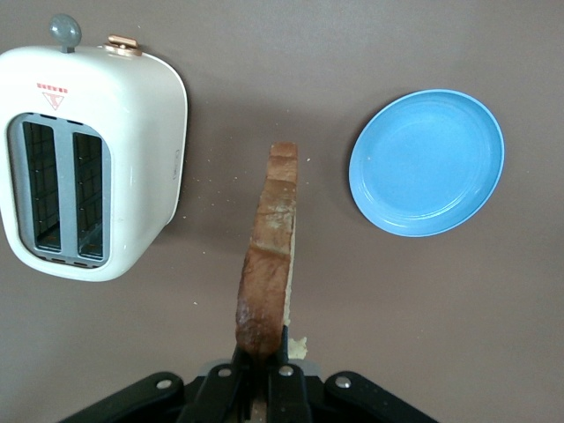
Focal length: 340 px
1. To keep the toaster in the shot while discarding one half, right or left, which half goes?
right
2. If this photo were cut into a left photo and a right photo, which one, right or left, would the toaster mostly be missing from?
right
